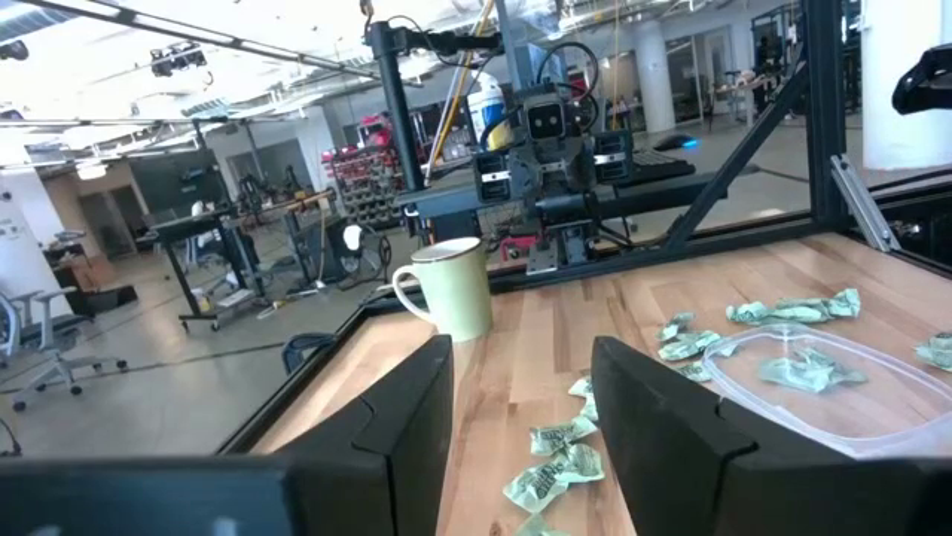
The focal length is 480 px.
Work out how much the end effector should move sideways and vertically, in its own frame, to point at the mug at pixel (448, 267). Move 4.3 cm left and 10.2 cm down.
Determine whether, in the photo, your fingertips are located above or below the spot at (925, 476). The fingertips appear above the spot at (925, 476) in the photo.
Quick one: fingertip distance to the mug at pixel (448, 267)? The mug at pixel (448, 267) is 37.0 cm away.
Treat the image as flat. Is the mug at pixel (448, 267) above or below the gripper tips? The mug at pixel (448, 267) appears above the gripper tips in the image.
